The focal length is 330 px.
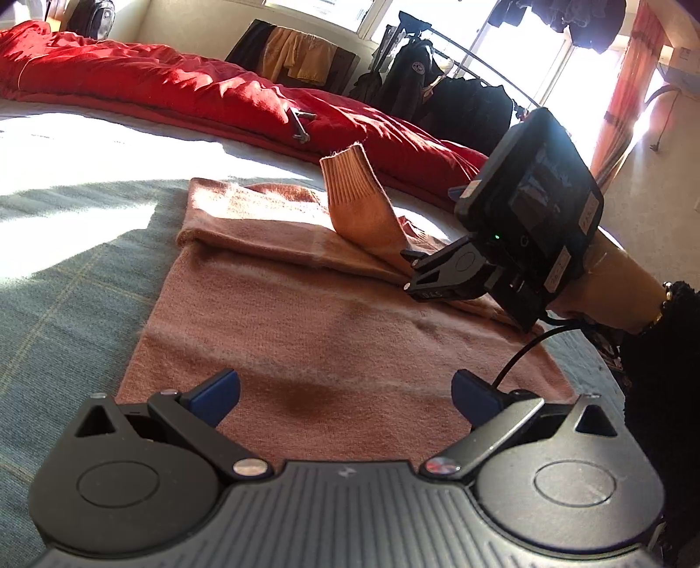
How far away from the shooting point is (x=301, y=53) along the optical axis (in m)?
1.32

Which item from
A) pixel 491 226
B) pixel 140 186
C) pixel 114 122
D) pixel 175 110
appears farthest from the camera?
pixel 175 110

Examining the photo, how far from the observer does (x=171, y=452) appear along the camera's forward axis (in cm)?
5.8

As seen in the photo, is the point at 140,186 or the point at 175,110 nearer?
the point at 140,186

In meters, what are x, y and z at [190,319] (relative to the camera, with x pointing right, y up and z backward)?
(-0.104, -0.017, -0.200)

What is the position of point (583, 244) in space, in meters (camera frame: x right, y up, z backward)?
(0.151, 0.032, -0.166)

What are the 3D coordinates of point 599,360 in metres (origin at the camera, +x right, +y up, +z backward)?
(0.555, -0.145, -0.547)

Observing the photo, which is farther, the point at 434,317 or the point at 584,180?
the point at 434,317

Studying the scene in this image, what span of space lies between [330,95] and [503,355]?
91.2cm

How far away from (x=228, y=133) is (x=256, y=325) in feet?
1.72

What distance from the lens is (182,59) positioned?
0.62 meters

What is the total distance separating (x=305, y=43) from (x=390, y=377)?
173.0 cm

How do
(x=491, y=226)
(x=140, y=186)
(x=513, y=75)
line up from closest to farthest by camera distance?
(x=491, y=226) → (x=140, y=186) → (x=513, y=75)

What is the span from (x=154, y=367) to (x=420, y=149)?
72.6cm

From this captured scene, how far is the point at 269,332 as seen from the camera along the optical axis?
0.22m

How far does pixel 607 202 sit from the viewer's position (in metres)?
1.41

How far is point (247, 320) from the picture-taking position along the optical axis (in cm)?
22.3

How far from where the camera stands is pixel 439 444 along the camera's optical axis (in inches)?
8.20

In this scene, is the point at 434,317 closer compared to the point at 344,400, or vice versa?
the point at 344,400

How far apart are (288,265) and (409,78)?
1387 millimetres

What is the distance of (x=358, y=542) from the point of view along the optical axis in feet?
0.13

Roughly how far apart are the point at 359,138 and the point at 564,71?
2806 mm

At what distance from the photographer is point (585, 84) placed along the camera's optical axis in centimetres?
168.5
